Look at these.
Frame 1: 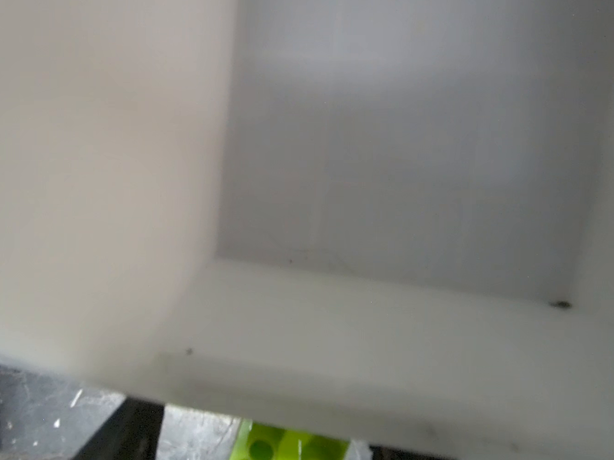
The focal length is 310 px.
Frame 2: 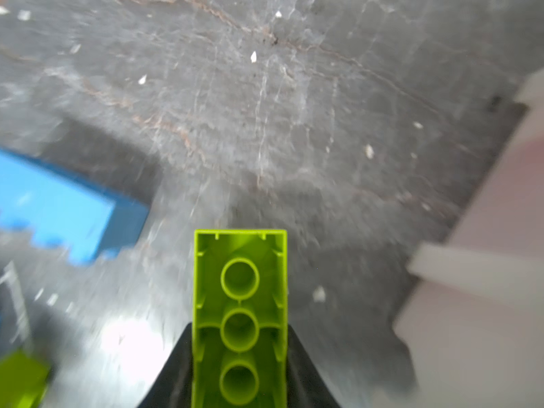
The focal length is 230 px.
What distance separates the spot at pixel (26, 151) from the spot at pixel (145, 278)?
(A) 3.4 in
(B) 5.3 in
A
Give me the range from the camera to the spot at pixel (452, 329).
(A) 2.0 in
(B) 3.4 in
B
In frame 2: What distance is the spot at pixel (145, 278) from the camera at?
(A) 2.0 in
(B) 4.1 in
B
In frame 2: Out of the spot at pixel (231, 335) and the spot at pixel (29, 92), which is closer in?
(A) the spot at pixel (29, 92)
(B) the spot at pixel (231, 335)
B
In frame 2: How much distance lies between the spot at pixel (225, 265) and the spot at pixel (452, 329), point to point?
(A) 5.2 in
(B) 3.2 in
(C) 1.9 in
B
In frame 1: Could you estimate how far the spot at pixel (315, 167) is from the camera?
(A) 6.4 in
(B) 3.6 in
B
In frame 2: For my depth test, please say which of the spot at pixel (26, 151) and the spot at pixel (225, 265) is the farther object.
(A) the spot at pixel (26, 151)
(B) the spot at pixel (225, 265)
A
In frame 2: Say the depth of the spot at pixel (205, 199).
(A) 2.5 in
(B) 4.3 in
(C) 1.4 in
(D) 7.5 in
B
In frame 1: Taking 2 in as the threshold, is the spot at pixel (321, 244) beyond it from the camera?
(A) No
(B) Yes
B
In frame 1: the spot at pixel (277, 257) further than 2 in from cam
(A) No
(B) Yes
B
